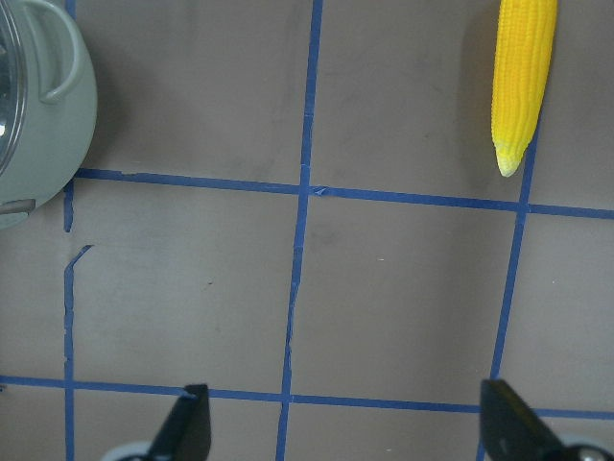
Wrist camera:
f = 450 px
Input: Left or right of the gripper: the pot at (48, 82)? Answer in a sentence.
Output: To bring the tool in line with the pot at (48, 82), nudge it left.
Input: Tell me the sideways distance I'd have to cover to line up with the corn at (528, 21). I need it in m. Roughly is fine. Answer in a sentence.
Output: Lining my fingers up with the corn at (528, 21) takes a sideways move of 0.19 m to the right.
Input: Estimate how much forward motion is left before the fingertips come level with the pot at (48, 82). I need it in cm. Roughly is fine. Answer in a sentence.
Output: Along the gripper's pointing direction, the pot at (48, 82) lies ahead of the fingertips by 18 cm.
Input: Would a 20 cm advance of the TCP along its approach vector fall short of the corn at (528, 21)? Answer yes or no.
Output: yes
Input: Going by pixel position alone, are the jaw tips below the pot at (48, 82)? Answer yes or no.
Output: Yes.
